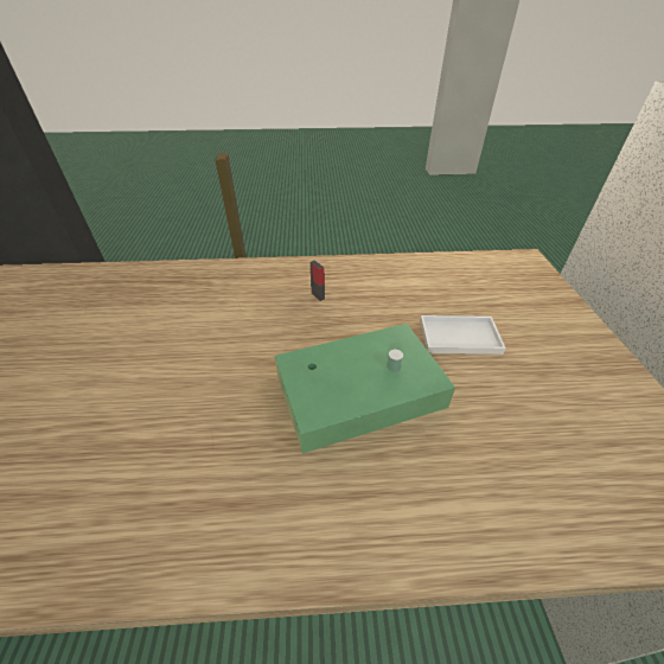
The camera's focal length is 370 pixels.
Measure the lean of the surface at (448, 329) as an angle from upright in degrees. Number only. 90
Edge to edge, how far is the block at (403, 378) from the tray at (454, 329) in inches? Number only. 1.0
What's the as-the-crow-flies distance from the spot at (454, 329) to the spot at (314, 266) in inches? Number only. 9.9
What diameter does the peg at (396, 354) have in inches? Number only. 0.7
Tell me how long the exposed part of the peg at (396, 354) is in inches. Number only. 0.9
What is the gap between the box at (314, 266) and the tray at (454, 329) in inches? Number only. 6.7
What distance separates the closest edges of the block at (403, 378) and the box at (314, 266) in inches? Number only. 5.6
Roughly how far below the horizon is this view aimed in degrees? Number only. 43
